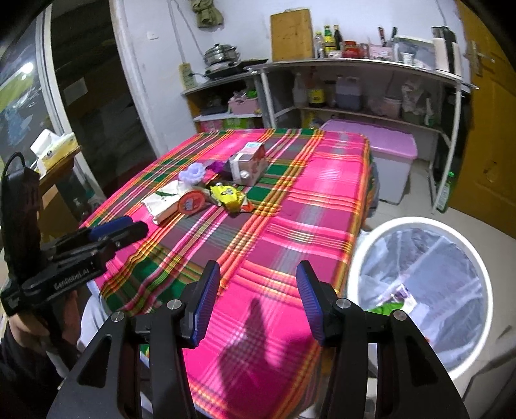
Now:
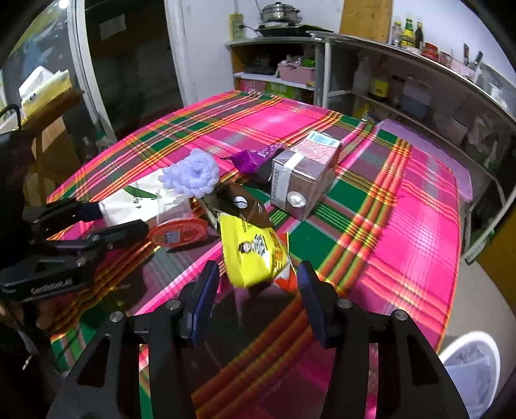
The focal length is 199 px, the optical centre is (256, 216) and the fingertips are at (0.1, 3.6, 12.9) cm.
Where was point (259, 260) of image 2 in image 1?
[230, 196]
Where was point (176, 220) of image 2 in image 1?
[190, 192]
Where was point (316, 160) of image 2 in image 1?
[249, 154]
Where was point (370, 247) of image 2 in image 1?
[290, 186]
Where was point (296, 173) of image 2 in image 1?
[240, 161]
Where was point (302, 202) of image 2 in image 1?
[247, 174]
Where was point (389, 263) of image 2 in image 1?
[303, 189]
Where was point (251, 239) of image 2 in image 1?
[225, 190]
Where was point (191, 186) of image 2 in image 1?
[194, 177]
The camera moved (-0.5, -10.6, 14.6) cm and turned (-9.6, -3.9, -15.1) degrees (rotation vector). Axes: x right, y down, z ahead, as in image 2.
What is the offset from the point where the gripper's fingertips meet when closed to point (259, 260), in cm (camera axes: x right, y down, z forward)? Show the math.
Match in image 1: (230, 196)
Lens distortion: small
Corrected for the turn = (230, 196) rotated by (9.6, 3.9, 15.1) degrees = (254, 157)
Parallax in y = 157 - 260 = -103 px
Pixels from centre = 157 - 216 = -59 px
Depth = (focal length * move down - pixels from centre * move ahead) / parallax = (199 * (-10.6) - (-59) * 14.6) / (-103) = (-2109.4 - (-861.4)) / (-103) = -1248 / (-103) = 12.1 cm
Right of the camera = (x - centre x) * depth / focal length = (259 - 256) * 12.1 / 199 = 0.2 cm
Down from the camera = (y - centre y) * depth / focal length = (260 - 216) * 12.1 / 199 = 2.7 cm
Offset = (right, down, depth) - fingertips = (0.2, 2.7, 12.1) - (0.1, 3.6, 12.9) = (0.1, -0.9, -0.8) cm
Between the fingers? maybe
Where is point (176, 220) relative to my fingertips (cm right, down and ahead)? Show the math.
Match in image 1: (190, 192)
Lens distortion: small
Corrected for the turn = (190, 192) rotated by (9.6, 3.9, 15.1) degrees = (215, 143)
Parallax in y = 143 - 220 = -77 px
Pixels from centre = 143 - 216 = -73 px
Depth = (focal length * move down - pixels from centre * move ahead) / parallax = (199 * (-10.6) - (-73) * 14.6) / (-77) = (-2109.4 - (-1065.8)) / (-77) = -1043.6 / (-77) = 13.6 cm
Right of the camera ~ -5.8 cm
Down from the camera ~ 0.3 cm
Offset = (right, down, depth) - fingertips = (-5.8, 0.3, 13.6) - (0.1, 3.6, 12.9) = (-5.9, -3.3, 0.7) cm
Between the fingers? no
